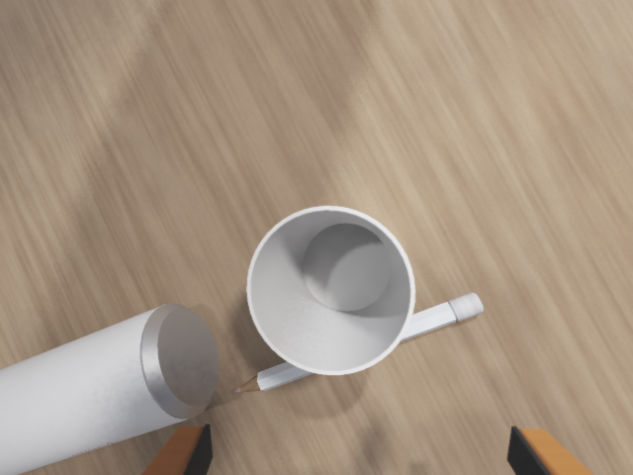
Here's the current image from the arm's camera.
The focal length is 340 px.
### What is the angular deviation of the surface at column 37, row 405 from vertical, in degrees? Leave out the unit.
76

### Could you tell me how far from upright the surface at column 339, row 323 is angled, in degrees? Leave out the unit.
3

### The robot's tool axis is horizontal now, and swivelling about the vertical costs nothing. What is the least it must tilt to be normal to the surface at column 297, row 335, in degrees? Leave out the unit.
2

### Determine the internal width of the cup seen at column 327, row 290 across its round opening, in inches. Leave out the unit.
2

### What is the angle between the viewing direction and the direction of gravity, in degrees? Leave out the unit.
10

